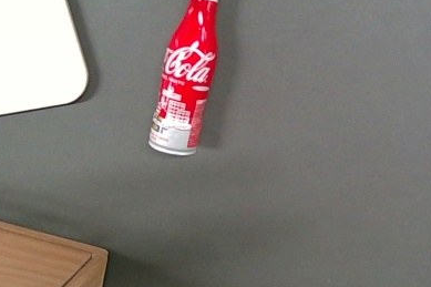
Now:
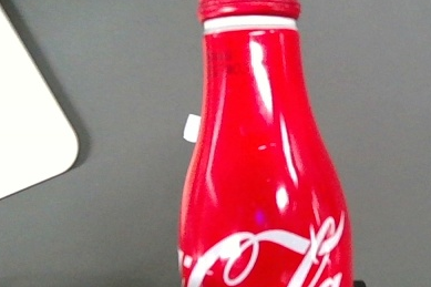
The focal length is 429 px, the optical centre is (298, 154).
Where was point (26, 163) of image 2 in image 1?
[37, 87]
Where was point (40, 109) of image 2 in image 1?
[61, 41]
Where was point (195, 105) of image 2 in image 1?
hidden
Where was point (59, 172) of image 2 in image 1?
[65, 102]
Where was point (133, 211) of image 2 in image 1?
[123, 154]
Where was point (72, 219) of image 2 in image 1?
[66, 149]
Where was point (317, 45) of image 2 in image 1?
[323, 42]
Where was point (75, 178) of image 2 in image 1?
[78, 112]
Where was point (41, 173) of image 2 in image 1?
[49, 99]
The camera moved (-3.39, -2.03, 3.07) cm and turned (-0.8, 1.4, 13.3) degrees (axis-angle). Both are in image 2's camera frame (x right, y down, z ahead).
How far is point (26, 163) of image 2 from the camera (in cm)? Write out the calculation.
Same point in image 1: (37, 87)
Lens distortion: small
With the camera's turn undone = (37, 87) rotated by (0.8, -1.4, -13.3) degrees = (13, 144)
Disparity in y = 144 - 163 = -19 px
Pixels from centre = 144 - 154 = -10 px
Depth = (focal length × move down - pixels from centre × move ahead) / disparity = (429 × (-2.03) - (-10) × 3.07) / (-19) = (-870.87 - (-30.7)) / (-19) = -840.17 / (-19) = 44.2 cm
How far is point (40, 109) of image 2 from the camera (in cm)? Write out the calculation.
Same point in image 1: (61, 41)
Lens distortion: small
With the camera's turn undone = (61, 41) rotated by (0.8, -1.4, -13.3) degrees = (26, 93)
Disparity in y = 93 - 109 = -16 px
Pixels from centre = 93 - 154 = -61 px
Depth = (focal length × move down - pixels from centre × move ahead) / disparity = (429 × (-2.03) - (-61) × 3.07) / (-16) = (-870.87 - (-187.27)) / (-16) = -683.6 / (-16) = 42.7 cm
